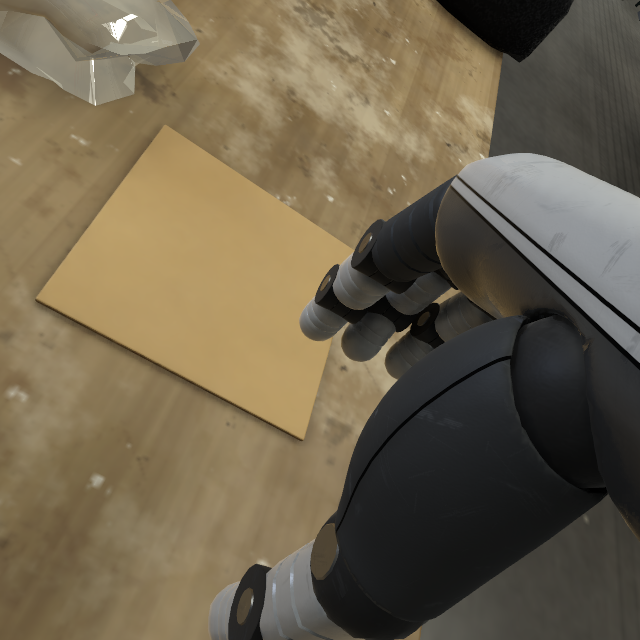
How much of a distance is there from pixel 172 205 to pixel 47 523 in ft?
0.790

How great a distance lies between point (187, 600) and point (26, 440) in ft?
0.417

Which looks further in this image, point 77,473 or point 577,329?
point 77,473

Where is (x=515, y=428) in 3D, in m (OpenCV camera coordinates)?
(0.033, 0.018, 0.098)

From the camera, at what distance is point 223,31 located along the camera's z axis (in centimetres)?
58.4

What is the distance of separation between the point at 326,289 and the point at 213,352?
0.173 m

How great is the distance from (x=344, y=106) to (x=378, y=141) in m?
0.054

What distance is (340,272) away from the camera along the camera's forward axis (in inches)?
9.63

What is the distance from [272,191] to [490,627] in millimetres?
1429

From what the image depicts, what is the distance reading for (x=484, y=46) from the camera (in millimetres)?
946

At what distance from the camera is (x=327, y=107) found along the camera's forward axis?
623 millimetres

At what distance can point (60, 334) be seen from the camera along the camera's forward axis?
356 millimetres

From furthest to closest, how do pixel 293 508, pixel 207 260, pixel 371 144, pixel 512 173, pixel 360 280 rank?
pixel 371 144 → pixel 207 260 → pixel 293 508 → pixel 360 280 → pixel 512 173

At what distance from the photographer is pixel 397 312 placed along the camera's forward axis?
27.0cm

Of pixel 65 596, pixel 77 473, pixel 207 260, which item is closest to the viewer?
pixel 65 596

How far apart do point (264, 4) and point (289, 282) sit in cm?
36.8

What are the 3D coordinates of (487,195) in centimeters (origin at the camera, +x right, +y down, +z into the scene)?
(4.1, -3.0, 14.1)

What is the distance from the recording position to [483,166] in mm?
154

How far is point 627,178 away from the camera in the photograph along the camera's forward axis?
3.591 meters

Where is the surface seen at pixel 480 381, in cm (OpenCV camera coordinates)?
(2.8, 1.1, 10.2)

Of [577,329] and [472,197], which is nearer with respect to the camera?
[577,329]

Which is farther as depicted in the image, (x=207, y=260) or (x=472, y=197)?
(x=207, y=260)

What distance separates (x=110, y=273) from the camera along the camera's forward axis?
15.30 inches
